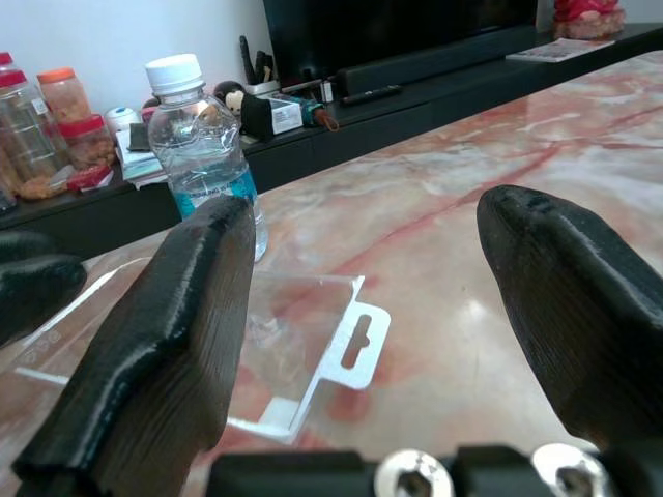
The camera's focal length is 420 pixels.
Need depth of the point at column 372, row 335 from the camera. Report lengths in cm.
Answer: Approximately 18.8cm.
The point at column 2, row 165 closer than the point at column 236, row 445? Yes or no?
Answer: No.
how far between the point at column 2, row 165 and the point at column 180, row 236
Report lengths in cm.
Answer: Approximately 108.5cm.
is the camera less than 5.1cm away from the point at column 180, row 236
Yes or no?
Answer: No.
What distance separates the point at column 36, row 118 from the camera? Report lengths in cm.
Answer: Approximately 89.6cm.
